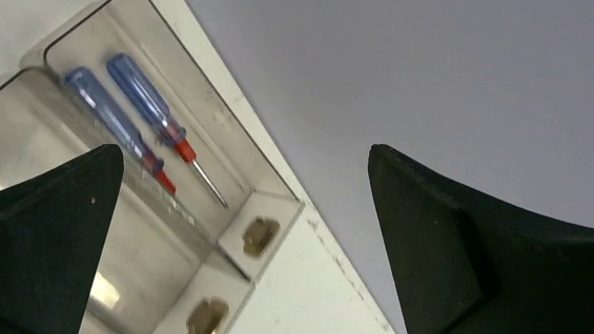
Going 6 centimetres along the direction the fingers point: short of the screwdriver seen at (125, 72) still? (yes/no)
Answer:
yes
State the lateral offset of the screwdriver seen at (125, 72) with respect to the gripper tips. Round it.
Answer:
9 centimetres to the left
